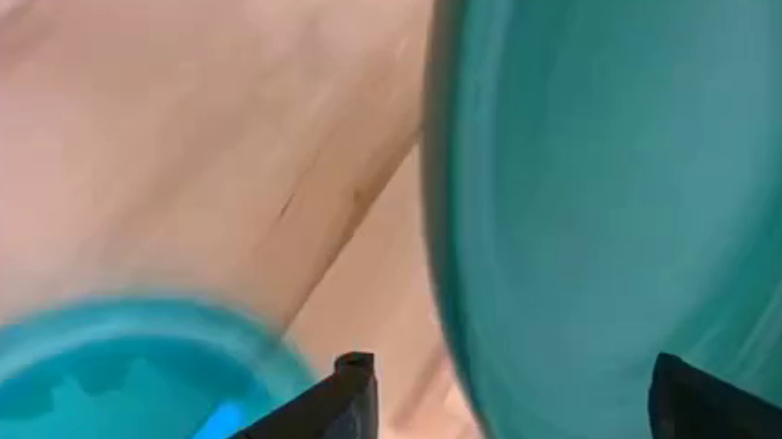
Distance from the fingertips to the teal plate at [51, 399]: 16.8cm.
